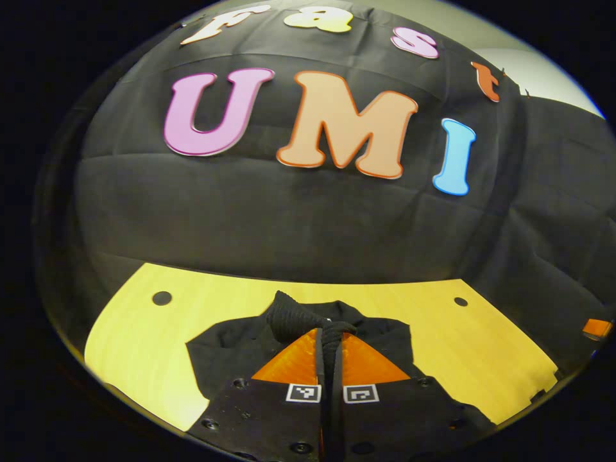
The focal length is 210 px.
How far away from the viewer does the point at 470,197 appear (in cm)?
57.4

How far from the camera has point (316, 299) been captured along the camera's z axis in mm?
475

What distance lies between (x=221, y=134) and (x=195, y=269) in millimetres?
439

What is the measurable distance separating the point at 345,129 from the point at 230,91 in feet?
1.132

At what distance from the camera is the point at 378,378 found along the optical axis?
0.225 ft

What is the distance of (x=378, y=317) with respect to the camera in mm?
420

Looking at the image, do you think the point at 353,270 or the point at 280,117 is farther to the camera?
the point at 353,270

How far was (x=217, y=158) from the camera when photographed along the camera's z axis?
1.499 ft

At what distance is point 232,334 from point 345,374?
0.320 metres

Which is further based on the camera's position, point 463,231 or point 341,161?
point 463,231

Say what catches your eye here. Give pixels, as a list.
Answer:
- tabletop (134, 334)
- garment (298, 317)

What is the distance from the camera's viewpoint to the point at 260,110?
0.426m

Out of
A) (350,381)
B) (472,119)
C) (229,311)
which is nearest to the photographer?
(350,381)

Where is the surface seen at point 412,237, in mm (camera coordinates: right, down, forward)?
(337, 22, 594)

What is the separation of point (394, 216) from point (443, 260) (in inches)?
13.08

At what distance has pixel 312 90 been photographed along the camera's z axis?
0.407 m

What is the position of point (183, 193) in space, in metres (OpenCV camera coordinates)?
(-0.344, -0.115, 0.475)

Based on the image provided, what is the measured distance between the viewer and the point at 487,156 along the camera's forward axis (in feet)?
1.721
